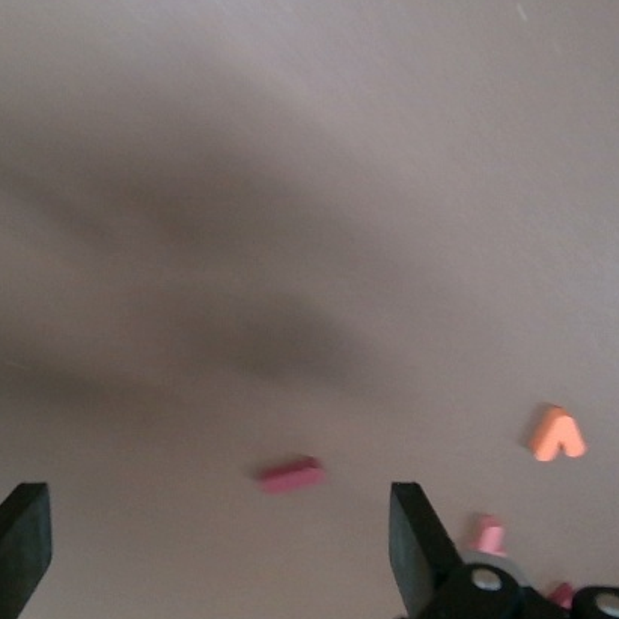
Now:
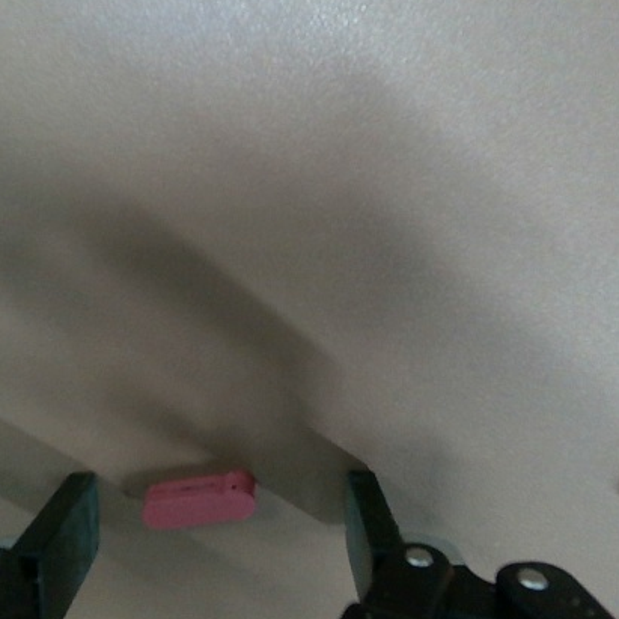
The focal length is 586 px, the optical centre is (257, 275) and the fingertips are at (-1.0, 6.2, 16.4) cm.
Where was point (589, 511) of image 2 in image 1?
[503, 456]
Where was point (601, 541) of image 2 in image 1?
[512, 472]
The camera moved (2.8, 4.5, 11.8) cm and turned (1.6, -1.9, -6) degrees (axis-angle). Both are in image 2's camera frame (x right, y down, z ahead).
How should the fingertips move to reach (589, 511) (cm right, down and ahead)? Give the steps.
Same point in image 1: (503, 456)
Lens distortion: small
Without the rotation = (503, 456) rotated by (-1.6, 1.9, 6) degrees = (507, 503)
Shift in x = 507 − 589 = -82 px
Pixels from centre = 507 − 257 = 250 px
Depth = (focal length × move right − pixels from centre × move ahead) ÷ shift = (586 × 2.8 − 250 × 11.8) ÷ (-82) = (1640.8 − 2950) ÷ (-82) = -1309.2 ÷ (-82) = 16.0 cm
Right of the camera = (x − centre x) × depth ÷ focal length = (589 − 257) × 16.0 ÷ 586 = 9.1 cm
Down from the camera = (y − centre y) × depth ÷ focal length = (511 − 275) × 16.0 ÷ 586 = 6.4 cm
From the fingertips = (right, down, depth) − fingertips = (9.1, 6.4, 16.0) − (-1.0, 6.2, 16.4) = (10.1, 0.2, -0.4) cm
Would the fingertips close on that exact spot? no
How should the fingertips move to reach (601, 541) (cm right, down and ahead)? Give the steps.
Same point in image 1: (512, 472)
Lens distortion: small
Without the rotation = (512, 472) rotated by (-1.6, 1.9, 6) degrees = (515, 521)
Shift in x = 515 − 601 = -86 px
Pixels from centre = 515 − 257 = 258 px
Depth = (focal length × move right − pixels from centre × move ahead) ÷ shift = (586 × 2.8 − 258 × 11.8) ÷ (-86) = (1640.8 − 3044.4) ÷ (-86) = -1403.6 ÷ (-86) = 16.3 cm
Right of the camera ≈ 9.7 cm
Down from the camera ≈ 7.5 cm
From the fingertips = (right, down, depth) − fingertips = (9.7, 7.5, 16.3) − (-1.0, 6.2, 16.4) = (10.7, 1.3, -0.1) cm
Would the fingertips close on that exact spot? no
